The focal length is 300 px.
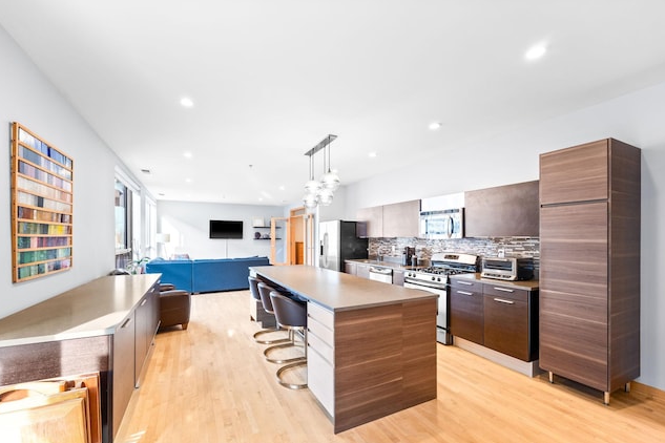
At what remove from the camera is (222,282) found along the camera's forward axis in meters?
7.00

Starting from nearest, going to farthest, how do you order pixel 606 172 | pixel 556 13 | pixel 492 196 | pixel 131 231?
pixel 556 13 → pixel 606 172 → pixel 492 196 → pixel 131 231

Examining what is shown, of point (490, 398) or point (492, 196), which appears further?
point (492, 196)

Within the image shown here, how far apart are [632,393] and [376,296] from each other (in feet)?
7.82

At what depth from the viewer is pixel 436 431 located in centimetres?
208

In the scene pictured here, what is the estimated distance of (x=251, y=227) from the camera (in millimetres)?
11523

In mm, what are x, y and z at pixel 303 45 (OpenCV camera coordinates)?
(-192, -1154, 1988)

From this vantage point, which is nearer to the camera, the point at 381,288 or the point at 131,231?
the point at 381,288

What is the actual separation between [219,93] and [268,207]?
365 inches

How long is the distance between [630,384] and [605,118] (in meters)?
2.42

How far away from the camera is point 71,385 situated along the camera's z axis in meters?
1.67

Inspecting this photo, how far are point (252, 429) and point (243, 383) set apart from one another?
702 millimetres

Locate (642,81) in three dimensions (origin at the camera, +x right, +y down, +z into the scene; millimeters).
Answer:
(2560, -1158, 2496)

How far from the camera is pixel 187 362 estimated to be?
3.21 m

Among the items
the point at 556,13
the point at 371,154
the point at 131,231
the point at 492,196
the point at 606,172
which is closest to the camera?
the point at 556,13

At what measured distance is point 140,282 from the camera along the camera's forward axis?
3270 mm

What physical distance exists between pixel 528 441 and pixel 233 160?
4.79 meters

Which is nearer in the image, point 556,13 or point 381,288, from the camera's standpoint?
point 556,13

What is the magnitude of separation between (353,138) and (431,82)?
4.78ft

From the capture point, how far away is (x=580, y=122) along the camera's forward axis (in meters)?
3.05

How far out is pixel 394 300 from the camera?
2.27 m

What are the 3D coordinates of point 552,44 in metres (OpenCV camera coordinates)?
(1.44, -1.16, 1.98)

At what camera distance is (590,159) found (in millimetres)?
2514
